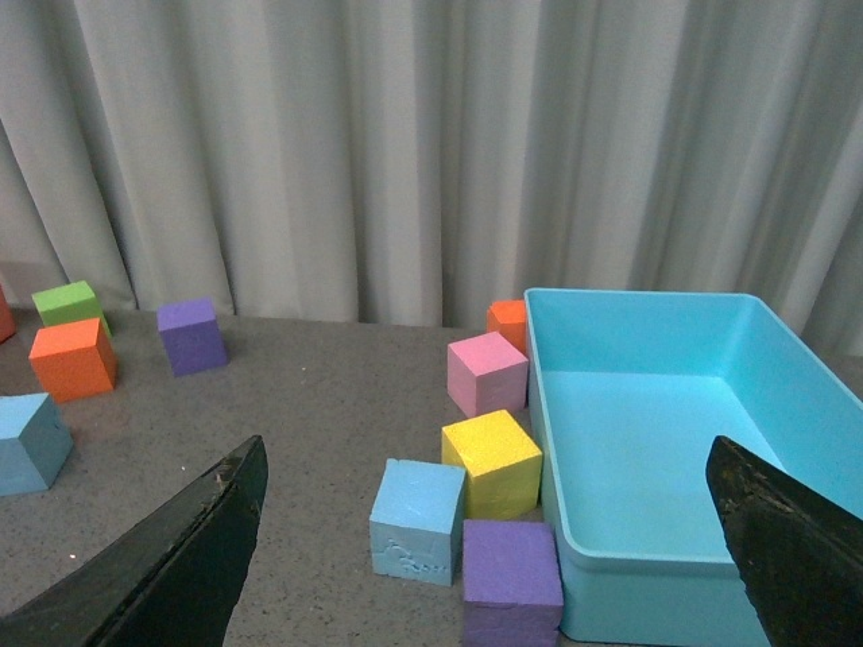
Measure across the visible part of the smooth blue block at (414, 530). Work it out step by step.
True span ~ 8.3 cm
Endpoints: (409, 579), (423, 463)
Span in pixels = sqrt((423 - 409)**2 + (579 - 463)**2) = 117 px
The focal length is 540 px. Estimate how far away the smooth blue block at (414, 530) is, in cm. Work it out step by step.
Depth = focal length * true span / span in pixels = 540 * 8.3 / 117 = 38.3 cm
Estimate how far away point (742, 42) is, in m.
0.56
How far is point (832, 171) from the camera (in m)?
0.59
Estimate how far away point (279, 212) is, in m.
0.65
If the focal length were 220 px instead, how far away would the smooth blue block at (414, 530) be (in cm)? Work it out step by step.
Depth = focal length * true span / span in pixels = 220 * 8.3 / 117 = 15.6 cm
